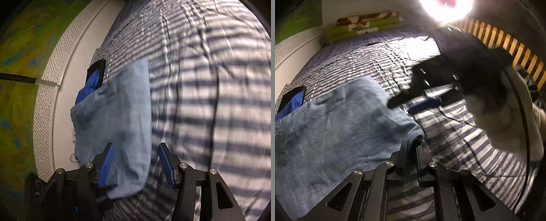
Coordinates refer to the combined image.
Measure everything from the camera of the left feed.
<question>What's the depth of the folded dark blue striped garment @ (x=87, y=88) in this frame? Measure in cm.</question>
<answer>37 centimeters</answer>
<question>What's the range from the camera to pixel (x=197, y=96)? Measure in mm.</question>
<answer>106 millimeters</answer>
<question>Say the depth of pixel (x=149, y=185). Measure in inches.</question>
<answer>5 inches</answer>
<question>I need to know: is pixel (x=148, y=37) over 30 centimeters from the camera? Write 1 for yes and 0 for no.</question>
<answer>0</answer>
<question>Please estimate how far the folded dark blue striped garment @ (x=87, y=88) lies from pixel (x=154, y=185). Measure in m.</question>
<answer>0.39 meters</answer>
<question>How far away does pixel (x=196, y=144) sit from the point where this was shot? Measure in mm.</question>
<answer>99 millimeters</answer>
